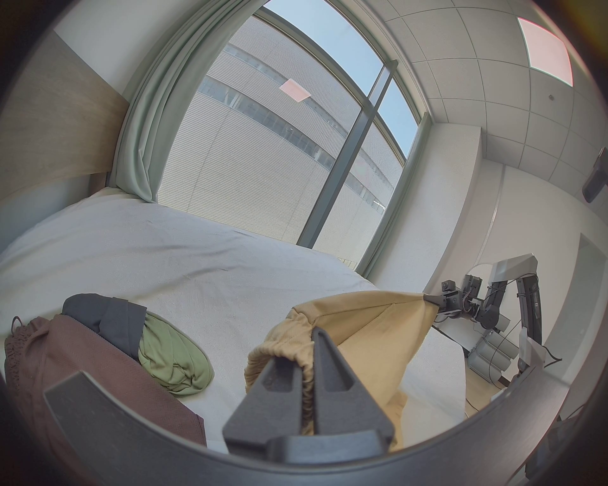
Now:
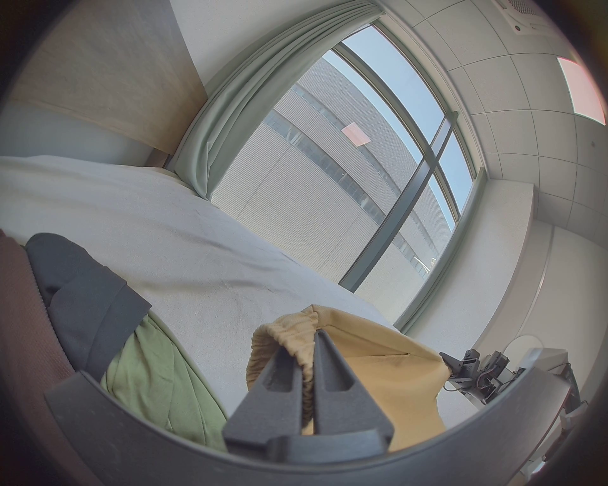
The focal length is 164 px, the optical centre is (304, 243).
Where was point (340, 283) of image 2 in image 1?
[299, 241]
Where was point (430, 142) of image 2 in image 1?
[368, 93]
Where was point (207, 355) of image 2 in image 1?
[187, 324]
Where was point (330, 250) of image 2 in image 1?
[283, 213]
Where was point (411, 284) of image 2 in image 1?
[367, 228]
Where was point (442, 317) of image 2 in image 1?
[400, 253]
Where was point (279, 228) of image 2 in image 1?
[229, 206]
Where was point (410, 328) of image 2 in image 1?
[373, 267]
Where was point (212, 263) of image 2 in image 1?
[175, 263]
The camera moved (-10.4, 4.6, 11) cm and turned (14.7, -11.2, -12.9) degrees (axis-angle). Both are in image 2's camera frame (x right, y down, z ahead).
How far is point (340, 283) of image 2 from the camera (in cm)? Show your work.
Match in image 1: (299, 241)
Lens distortion: small
With the camera's turn undone = (299, 241) rotated by (-14.7, 11.2, 12.9) degrees = (327, 287)
Parallax in x = 327 - 340 = -13 px
Pixels from centre = 327 - 304 = 23 px
Depth = (focal length * move right - pixels from centre * move ahead) / parallax = (164 * (-10.4) - 23 * 11) / (-13) = (-1705.6 - 253) / (-13) = -1958.6 / (-13) = 150.7 cm
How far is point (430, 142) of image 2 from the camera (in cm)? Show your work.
Match in image 1: (368, 93)
Lens distortion: too large to triangulate
Estimated depth ~ 139.2 cm
